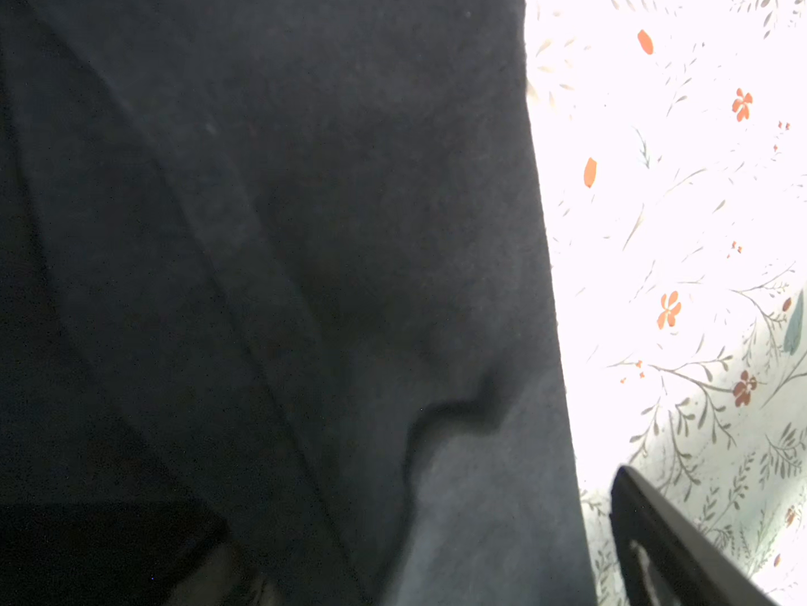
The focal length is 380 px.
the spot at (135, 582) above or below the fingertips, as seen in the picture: below
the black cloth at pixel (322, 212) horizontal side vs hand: left
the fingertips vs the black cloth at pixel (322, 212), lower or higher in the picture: lower
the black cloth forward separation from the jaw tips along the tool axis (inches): 1
